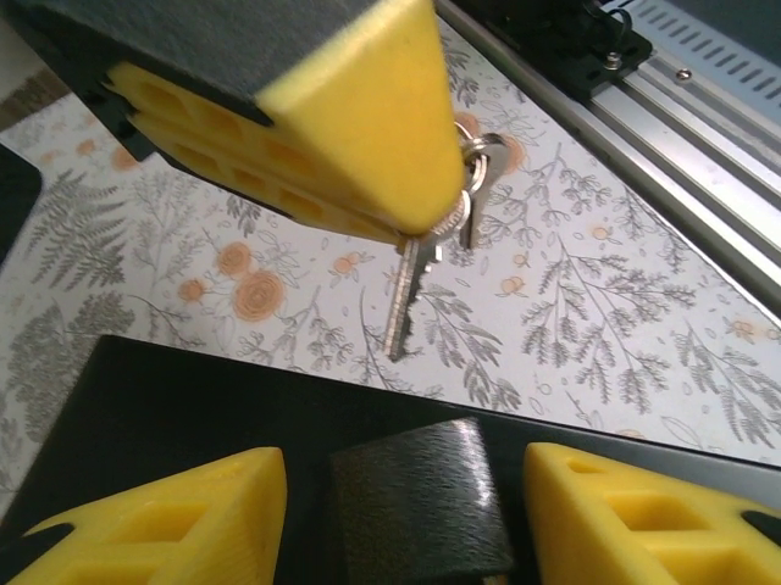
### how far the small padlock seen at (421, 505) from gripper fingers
1.2 centimeters

